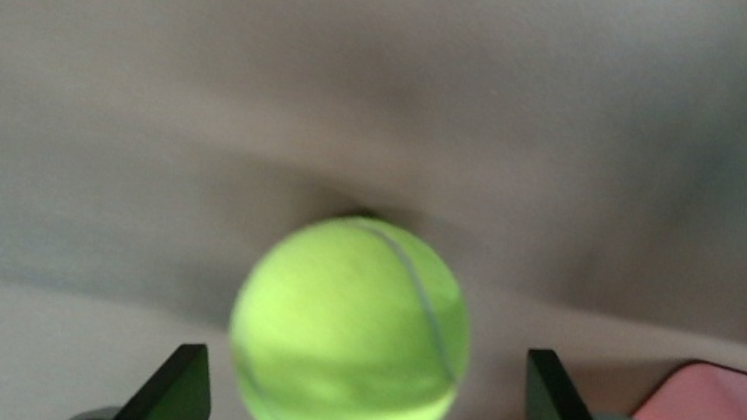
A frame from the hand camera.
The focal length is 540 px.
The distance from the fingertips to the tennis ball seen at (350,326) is 40 mm.
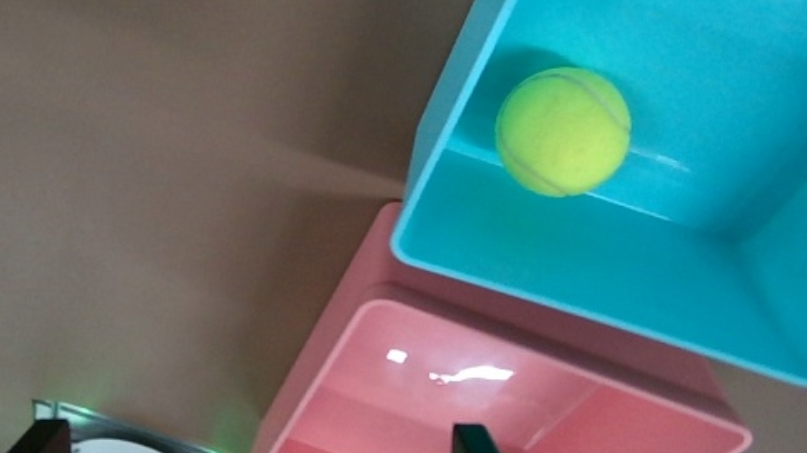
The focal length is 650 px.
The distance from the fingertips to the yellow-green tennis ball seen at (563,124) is 239 mm.
